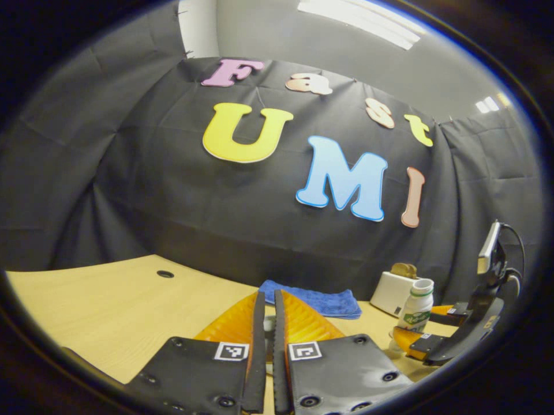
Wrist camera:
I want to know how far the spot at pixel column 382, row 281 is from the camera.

About 0.599 meters.

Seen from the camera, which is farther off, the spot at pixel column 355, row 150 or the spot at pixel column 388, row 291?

The spot at pixel column 355, row 150.

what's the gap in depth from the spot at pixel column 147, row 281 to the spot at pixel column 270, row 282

About 0.236 meters.

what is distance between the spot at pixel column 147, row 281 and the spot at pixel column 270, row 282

About 0.427 meters.

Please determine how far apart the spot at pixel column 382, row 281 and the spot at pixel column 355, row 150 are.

About 0.637 meters.

